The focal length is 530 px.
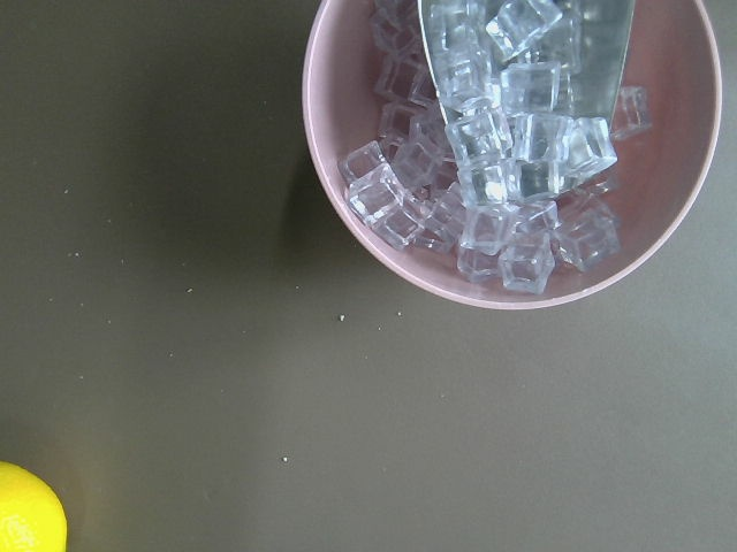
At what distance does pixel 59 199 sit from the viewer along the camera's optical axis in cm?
33.3

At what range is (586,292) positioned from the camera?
256 mm

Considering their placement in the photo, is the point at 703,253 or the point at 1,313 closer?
the point at 1,313

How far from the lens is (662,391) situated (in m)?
0.360

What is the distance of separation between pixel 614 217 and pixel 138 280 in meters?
0.283

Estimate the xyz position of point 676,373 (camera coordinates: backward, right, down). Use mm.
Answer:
(-360, 208, 67)

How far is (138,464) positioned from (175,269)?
5.07 inches

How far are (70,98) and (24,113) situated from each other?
30 millimetres

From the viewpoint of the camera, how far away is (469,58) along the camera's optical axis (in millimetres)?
252

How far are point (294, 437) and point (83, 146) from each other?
0.748 ft

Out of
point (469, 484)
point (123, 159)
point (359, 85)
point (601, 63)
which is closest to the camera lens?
point (601, 63)

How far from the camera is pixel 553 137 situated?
0.249m

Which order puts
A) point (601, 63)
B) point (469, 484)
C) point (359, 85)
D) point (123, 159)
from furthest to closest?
point (469, 484), point (123, 159), point (359, 85), point (601, 63)

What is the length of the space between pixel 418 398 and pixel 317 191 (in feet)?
0.495

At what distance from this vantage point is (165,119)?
1.096ft

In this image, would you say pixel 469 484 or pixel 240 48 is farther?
pixel 469 484

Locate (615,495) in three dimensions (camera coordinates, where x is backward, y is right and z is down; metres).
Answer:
(-0.363, 0.167, 0.151)

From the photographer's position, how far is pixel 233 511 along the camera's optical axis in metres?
0.350

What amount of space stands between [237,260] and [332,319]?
0.071m

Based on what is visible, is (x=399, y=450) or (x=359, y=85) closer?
(x=359, y=85)

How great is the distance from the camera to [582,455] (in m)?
0.360

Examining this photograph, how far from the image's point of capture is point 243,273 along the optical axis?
1.121 feet

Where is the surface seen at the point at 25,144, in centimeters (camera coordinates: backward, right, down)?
(-33.0, -21.4, -8.1)
